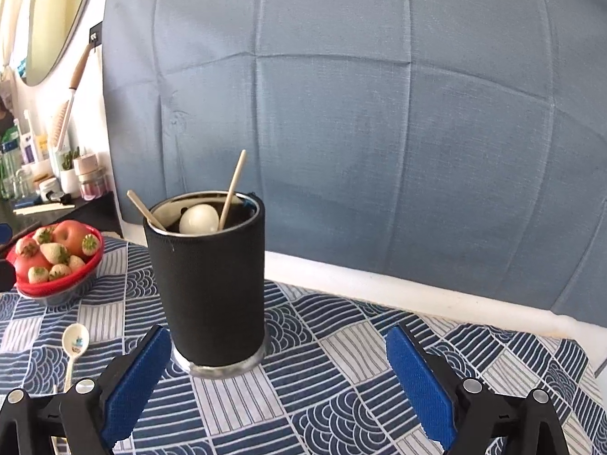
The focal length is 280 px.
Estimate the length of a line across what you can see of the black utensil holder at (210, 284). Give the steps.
Real span ≈ 19.3 cm
Opposite edges: (193, 192), (248, 370)
Apparent span = √((248 - 193)² + (370 - 192)²) = 186 px
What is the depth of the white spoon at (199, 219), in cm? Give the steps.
Real span ≈ 4.0 cm
Opposite edges: (180, 219), (219, 219)
Apparent span = 219 - 180 = 39 px
Distance = focal length · real span / apparent span = 280 · 4.0 / 39 = 28.7 cm
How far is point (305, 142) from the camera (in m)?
0.359
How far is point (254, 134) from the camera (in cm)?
38.2
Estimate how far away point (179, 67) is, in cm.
37.1
